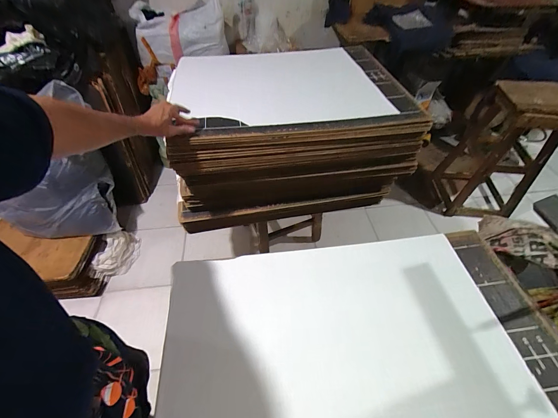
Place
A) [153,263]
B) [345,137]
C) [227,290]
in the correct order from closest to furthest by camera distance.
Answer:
[227,290], [345,137], [153,263]

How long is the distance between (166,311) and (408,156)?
53.34 inches

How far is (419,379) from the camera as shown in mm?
486

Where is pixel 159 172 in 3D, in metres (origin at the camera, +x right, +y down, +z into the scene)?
(-0.917, -0.277, 1.946)

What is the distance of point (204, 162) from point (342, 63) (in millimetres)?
749

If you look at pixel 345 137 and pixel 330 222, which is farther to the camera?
pixel 330 222

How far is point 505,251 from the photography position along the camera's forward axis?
0.679m

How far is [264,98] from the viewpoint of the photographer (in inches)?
51.05

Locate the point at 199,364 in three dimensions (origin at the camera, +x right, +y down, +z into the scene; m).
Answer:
(-0.157, 0.305, 0.500)

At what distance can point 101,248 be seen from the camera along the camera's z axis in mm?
1407

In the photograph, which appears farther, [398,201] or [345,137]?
[398,201]

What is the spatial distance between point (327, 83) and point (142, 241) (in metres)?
1.412

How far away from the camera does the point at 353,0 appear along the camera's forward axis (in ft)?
6.274

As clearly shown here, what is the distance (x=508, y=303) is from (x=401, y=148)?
1.645 ft

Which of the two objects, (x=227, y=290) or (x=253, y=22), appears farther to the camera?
(x=253, y=22)

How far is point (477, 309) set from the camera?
0.561 metres

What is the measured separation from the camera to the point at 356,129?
758 millimetres

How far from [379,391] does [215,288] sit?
15.50 inches

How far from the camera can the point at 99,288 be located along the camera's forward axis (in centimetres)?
138.1

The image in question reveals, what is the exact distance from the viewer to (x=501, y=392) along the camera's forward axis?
465 millimetres

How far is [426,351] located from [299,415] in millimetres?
283

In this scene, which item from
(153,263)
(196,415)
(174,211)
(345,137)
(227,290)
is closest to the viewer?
(196,415)

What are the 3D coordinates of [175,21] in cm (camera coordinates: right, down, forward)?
(-62.3, -113.1, 152.8)
